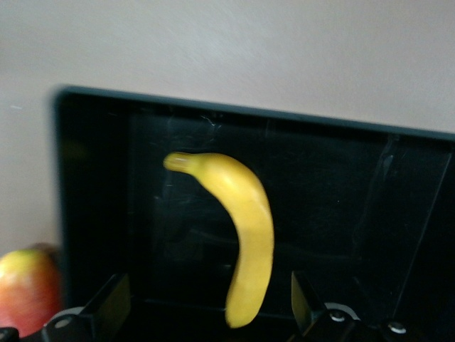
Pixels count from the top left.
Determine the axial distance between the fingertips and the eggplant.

The camera can't see the eggplant from here.

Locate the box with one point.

<341, 185>

